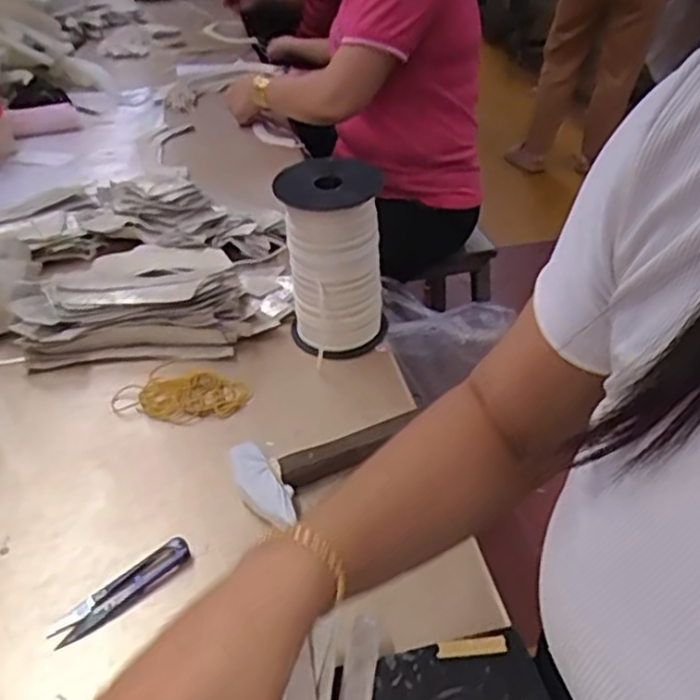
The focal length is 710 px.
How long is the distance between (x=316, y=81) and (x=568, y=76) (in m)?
1.86

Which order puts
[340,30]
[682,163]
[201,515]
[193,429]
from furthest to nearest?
[340,30], [193,429], [201,515], [682,163]

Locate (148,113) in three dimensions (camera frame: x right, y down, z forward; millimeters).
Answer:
(-372, -436, 1319)

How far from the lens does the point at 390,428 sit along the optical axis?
595mm

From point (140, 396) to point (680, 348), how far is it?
1.668 feet

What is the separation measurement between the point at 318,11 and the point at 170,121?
2.032 ft

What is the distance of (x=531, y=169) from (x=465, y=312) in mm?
2202

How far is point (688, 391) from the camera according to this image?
242 mm

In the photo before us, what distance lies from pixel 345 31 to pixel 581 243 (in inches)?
34.82

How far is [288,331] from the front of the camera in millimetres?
729

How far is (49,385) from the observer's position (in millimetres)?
676

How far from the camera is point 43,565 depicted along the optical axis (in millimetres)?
507

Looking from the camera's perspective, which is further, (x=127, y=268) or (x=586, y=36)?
(x=586, y=36)

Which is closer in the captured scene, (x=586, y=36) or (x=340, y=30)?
(x=340, y=30)

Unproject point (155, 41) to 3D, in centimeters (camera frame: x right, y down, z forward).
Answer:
(-46.8, -74.1, 171.5)

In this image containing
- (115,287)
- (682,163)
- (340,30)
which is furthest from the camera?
(340,30)

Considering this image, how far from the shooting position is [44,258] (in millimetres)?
839

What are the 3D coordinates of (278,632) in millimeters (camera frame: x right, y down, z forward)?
(-29, 116, 292)

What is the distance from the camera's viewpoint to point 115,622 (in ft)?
1.53

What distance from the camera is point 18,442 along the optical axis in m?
0.61

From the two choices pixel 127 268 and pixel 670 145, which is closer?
pixel 670 145

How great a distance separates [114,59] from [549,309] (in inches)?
59.60

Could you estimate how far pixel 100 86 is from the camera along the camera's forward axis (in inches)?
56.09
